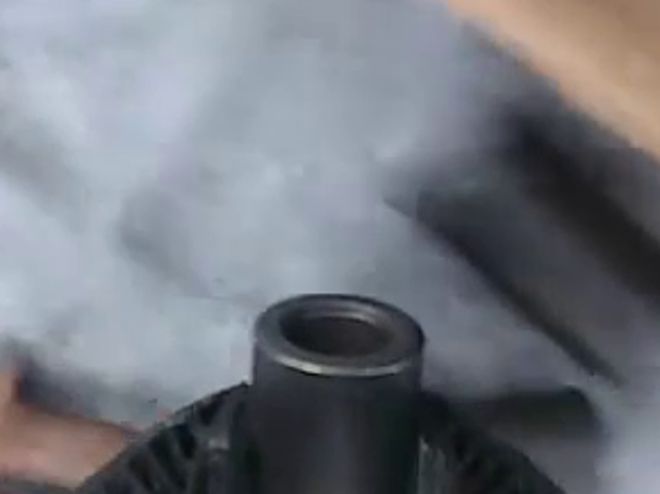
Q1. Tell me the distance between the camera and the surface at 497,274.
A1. Close to 15.1 centimetres.

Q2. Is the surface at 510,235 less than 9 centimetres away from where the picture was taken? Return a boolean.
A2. False

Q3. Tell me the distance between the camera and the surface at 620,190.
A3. The camera is 14.8 centimetres from the surface at 620,190.

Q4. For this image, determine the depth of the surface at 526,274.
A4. 15.0 centimetres from the camera.

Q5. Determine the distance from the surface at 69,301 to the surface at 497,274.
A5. Looks like 6.4 centimetres.

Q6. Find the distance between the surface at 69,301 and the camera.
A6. The depth is 15.7 centimetres.

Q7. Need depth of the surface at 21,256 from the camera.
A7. The depth is 15.6 centimetres.

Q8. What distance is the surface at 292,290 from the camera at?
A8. 15.5 centimetres or so.

